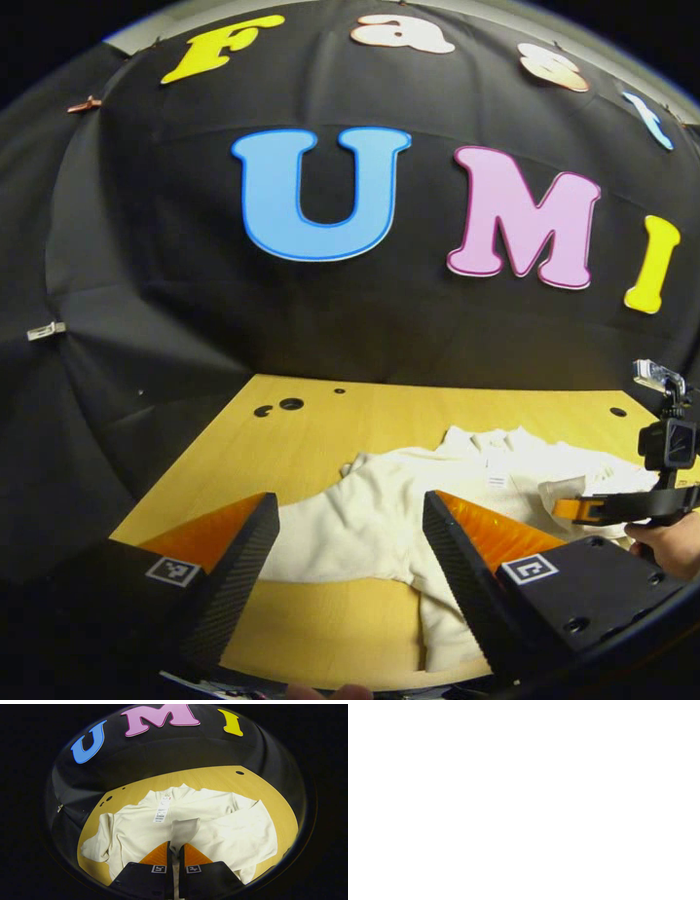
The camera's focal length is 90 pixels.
Q: Could you check which is nearer to the camera, pixel (x=163, y=806) or pixel (x=156, y=783)?
A: pixel (x=163, y=806)
Q: please estimate depth for the paper tag at (x=162, y=810)
Measure in cm. No need to be exact.
A: 29
Q: Give me the depth of pixel (x=134, y=824). Measure in cm. No need to be exact.
A: 26
Q: How much distance separates the camera from pixel (x=138, y=770)? Measure in cm. No need to be exact.
A: 51
Q: What's the difference between how far pixel (x=154, y=798) is and how far pixel (x=150, y=859) is from the camera? Measure in cm. No need to be exact.
A: 27
